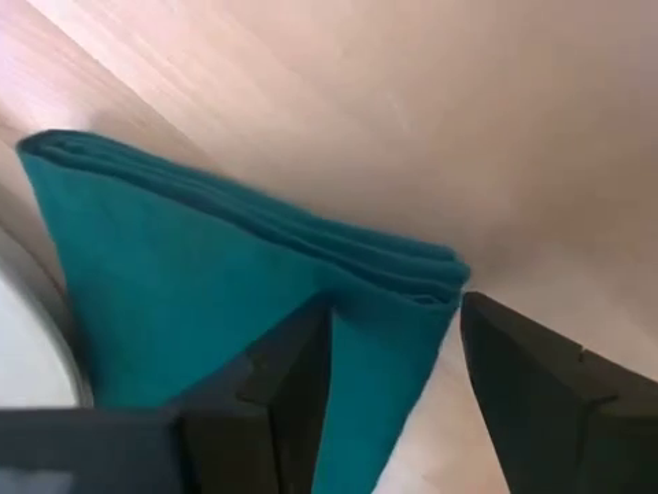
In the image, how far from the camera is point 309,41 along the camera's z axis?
0.10 meters

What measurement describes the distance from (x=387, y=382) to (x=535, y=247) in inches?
2.23

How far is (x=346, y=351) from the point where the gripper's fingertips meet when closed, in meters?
0.02

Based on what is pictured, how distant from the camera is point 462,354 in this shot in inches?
4.81

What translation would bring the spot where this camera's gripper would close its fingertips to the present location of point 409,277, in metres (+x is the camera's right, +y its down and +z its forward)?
(0.003, -0.010, 0.002)

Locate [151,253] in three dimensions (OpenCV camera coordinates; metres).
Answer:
(-0.051, 0.002, 0.131)

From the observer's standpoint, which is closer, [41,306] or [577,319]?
[577,319]

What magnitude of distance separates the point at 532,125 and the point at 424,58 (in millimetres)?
26

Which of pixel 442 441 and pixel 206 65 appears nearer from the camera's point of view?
pixel 206 65

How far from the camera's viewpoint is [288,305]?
0.12 meters

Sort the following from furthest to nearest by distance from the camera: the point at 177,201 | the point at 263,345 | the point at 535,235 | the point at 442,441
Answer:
the point at 442,441 → the point at 177,201 → the point at 535,235 → the point at 263,345

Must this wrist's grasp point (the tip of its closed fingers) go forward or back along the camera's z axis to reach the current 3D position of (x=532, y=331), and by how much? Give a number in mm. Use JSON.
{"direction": "back", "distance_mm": 30}

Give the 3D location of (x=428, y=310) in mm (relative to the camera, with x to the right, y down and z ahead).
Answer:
(26, 16, 111)

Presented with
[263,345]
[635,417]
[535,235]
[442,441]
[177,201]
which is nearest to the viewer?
[635,417]

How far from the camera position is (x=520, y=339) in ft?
0.24

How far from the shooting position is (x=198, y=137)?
0.392ft

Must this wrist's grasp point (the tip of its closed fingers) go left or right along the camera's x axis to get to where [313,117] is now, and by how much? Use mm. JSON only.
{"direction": "left", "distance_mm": 21}

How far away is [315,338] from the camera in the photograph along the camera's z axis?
0.09 meters

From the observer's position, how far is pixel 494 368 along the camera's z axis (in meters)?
0.08

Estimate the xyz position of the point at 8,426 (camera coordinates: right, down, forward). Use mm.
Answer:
(-25, 14, 36)

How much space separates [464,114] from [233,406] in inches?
2.86

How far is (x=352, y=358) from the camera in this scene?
0.12 meters

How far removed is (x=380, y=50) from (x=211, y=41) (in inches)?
1.62

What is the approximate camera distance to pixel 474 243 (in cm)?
10.5

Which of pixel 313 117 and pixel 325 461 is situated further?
pixel 325 461

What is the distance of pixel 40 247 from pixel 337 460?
125 mm

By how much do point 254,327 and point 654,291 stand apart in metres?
0.10
